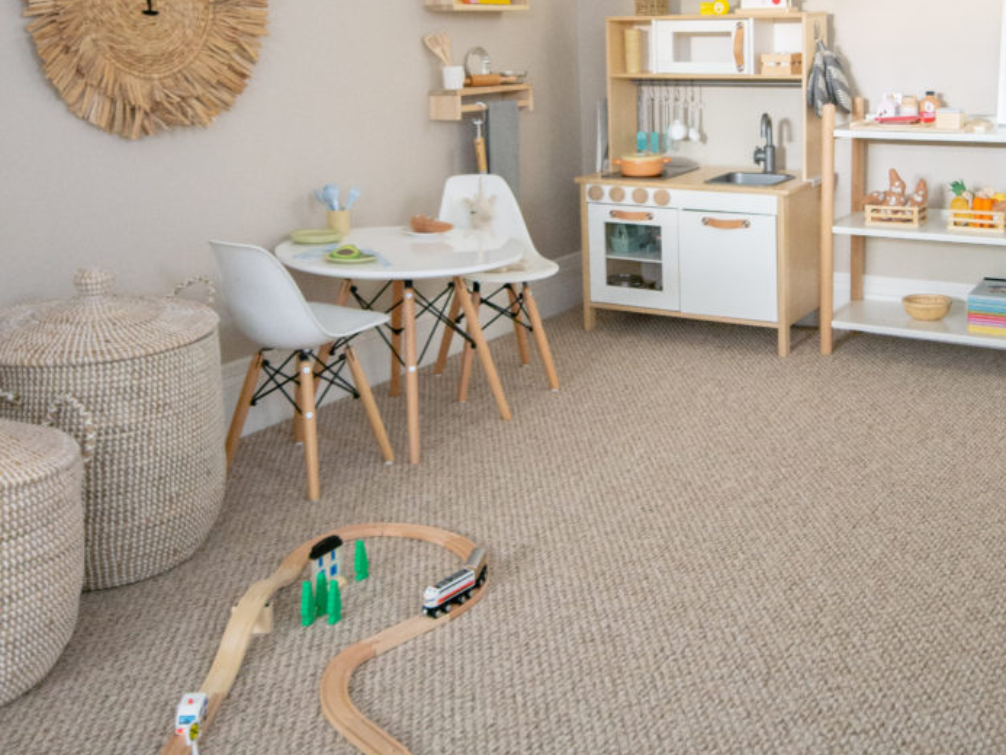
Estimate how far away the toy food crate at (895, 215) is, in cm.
417.6
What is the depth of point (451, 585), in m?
2.512
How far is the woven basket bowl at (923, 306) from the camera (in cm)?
420.7
